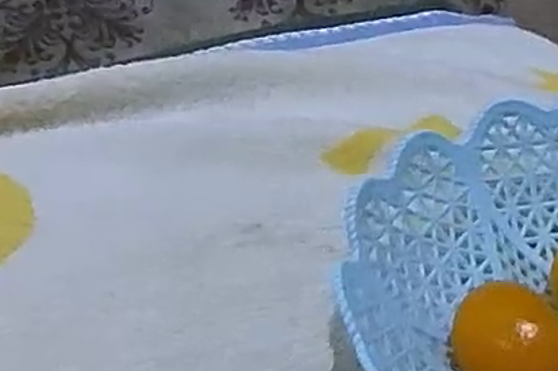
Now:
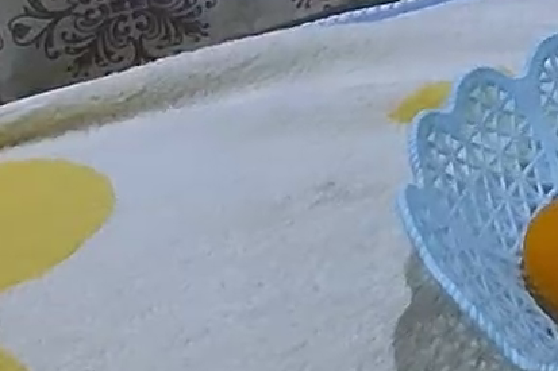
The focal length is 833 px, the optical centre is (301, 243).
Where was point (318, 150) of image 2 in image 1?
[246, 187]
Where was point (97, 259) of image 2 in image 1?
[14, 284]
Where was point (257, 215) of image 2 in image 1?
[180, 252]
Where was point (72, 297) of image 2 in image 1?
out of view
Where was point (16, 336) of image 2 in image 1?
out of view
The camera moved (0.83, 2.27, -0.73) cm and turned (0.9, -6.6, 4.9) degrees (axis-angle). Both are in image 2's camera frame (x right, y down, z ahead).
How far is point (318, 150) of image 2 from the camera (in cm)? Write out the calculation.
Match in image 1: (246, 187)
Lens distortion: small
Without the rotation = (246, 187) rotated by (-0.9, 6.6, -4.9) degrees = (338, 201)
Parallax in y = 201 − 150 = 51 px
Pixels from centre = 201 − 243 = -42 px
Depth = (focal length × move down − pixels from centre × move ahead) ÷ parallax = (833 × 2.27 − (-42) × (-0.73)) ÷ 51 = (1890.91 − 30.66) ÷ 51 = 1860.25 ÷ 51 = 36.5 cm
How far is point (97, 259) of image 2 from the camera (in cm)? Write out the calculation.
Match in image 1: (14, 284)
Lens distortion: too large to triangulate
Depth ≈ 33.2 cm
